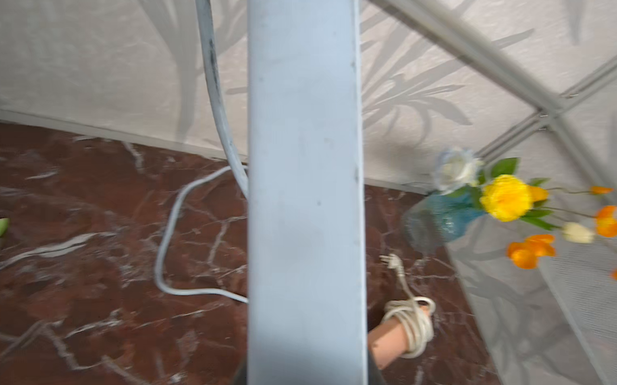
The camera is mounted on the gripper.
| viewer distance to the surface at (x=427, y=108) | 0.64 m |
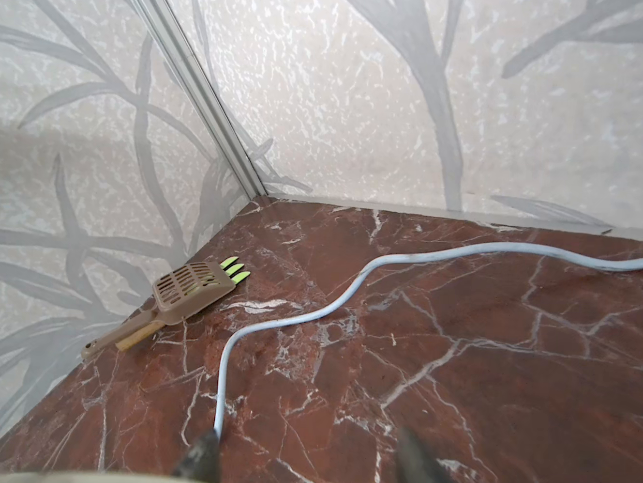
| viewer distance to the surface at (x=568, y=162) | 0.31 m |
